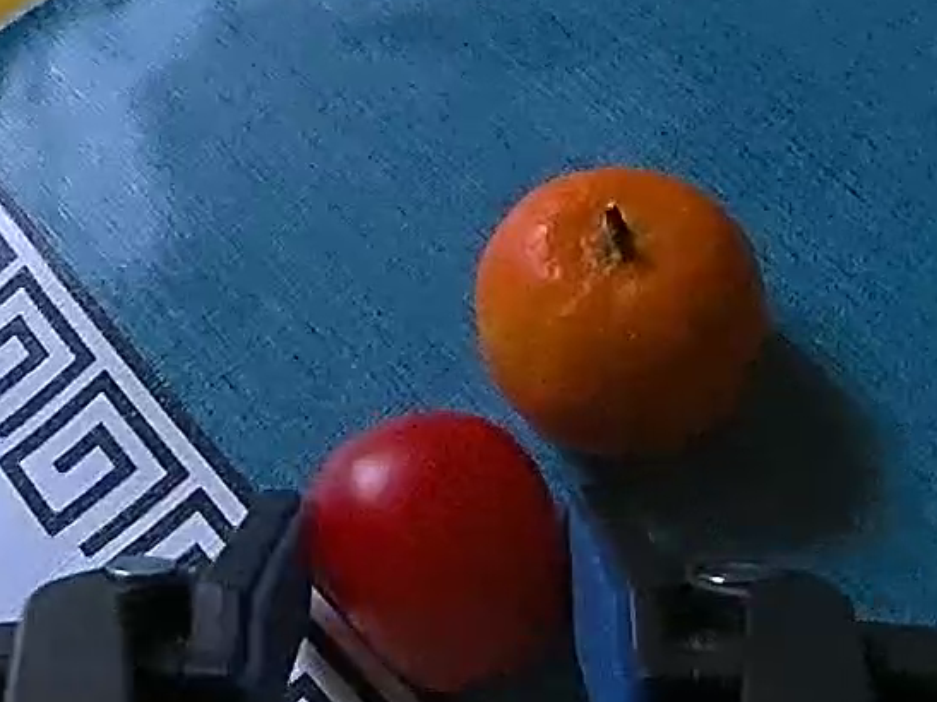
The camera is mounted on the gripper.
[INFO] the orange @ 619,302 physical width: 3.9cm
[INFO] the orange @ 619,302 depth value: 15.9cm
